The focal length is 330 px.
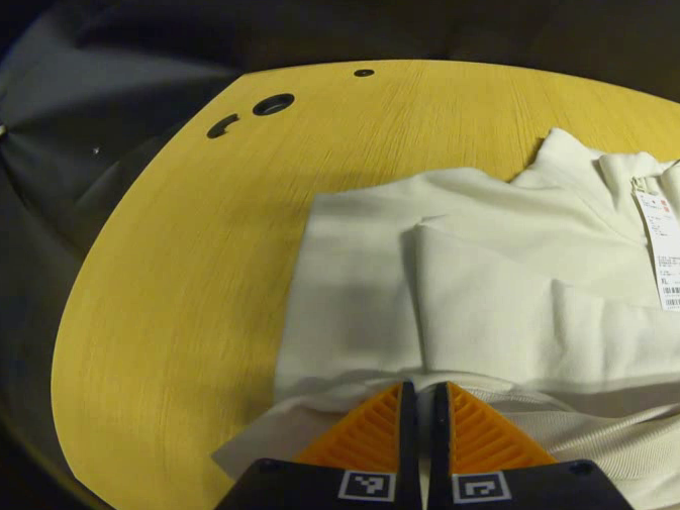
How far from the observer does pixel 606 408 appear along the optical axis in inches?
4.07

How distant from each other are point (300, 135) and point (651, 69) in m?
0.47

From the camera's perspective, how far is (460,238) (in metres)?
0.18

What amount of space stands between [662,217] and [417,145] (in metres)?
0.21

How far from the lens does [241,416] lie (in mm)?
161

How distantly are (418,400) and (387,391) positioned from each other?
0.050 feet

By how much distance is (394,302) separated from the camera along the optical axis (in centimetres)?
17.0

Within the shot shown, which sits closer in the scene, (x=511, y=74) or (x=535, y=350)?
(x=535, y=350)

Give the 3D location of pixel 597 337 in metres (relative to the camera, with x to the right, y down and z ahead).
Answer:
(0.129, 0.052, 0.123)

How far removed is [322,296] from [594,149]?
25.8cm

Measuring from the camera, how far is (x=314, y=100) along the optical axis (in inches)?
13.76

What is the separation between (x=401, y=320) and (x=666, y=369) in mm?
158

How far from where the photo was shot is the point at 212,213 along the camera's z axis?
0.27 metres

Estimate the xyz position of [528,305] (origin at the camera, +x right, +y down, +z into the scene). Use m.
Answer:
(0.096, 0.031, 0.145)

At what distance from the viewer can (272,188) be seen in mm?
266

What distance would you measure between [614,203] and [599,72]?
297 millimetres

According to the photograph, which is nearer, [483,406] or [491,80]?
[483,406]

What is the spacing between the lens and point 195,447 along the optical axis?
0.503 feet

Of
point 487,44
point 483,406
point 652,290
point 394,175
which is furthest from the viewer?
point 487,44

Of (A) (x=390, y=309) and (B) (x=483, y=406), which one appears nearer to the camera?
(B) (x=483, y=406)

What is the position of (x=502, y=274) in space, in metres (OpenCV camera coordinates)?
(0.086, 0.012, 0.157)

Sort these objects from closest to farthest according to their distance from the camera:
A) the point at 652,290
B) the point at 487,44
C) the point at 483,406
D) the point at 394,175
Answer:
the point at 483,406 → the point at 652,290 → the point at 394,175 → the point at 487,44

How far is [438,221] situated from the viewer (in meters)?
0.19
